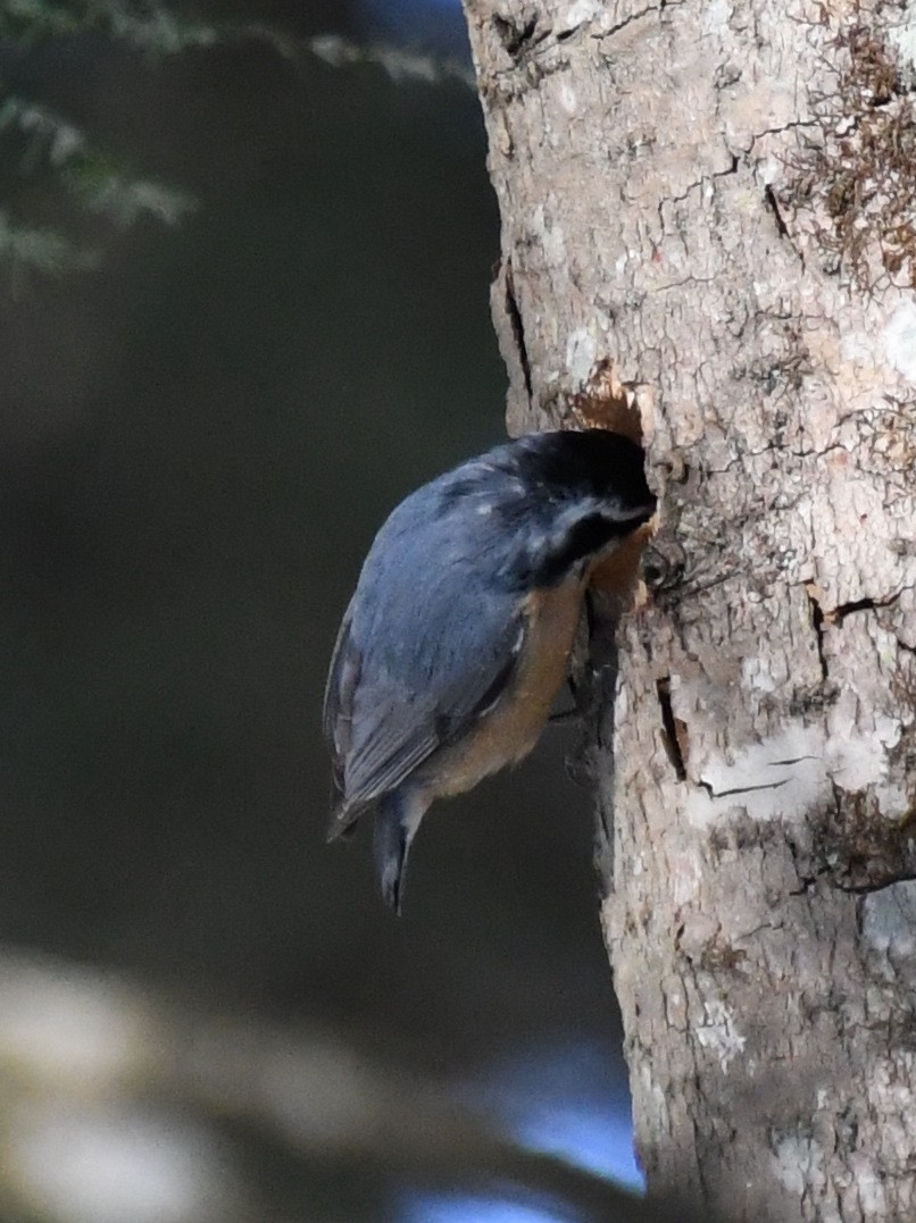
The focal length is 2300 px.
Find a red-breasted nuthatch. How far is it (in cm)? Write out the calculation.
Pixel: (471, 623)
Opposite edges: (334, 837), (588, 429)
Apparent size = sqrt((588 - 334)^2 + (837 - 429)^2) = 481 px
Physical size: about 9.0 cm
Depth = focal length * physical size / apparent size = 2300 * 9.0 / 481 = 43.0 cm
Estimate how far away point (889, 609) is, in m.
0.35
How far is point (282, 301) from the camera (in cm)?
52.3
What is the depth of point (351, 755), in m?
0.45
